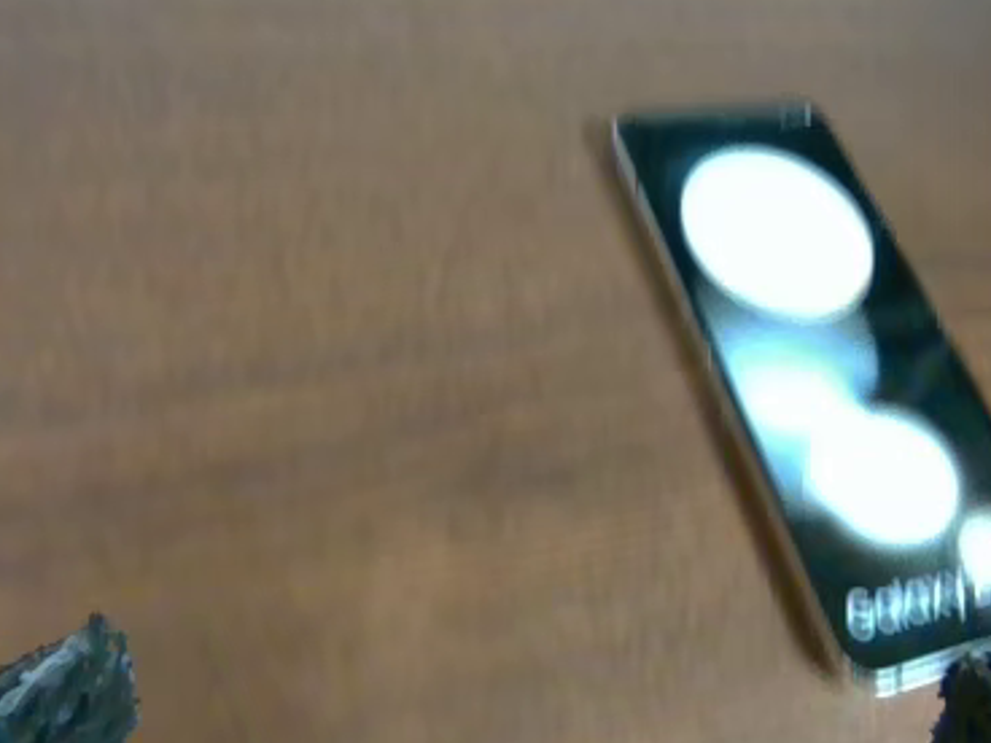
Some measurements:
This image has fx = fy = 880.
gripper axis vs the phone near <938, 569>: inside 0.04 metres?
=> Nope
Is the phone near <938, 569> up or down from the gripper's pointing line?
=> Down
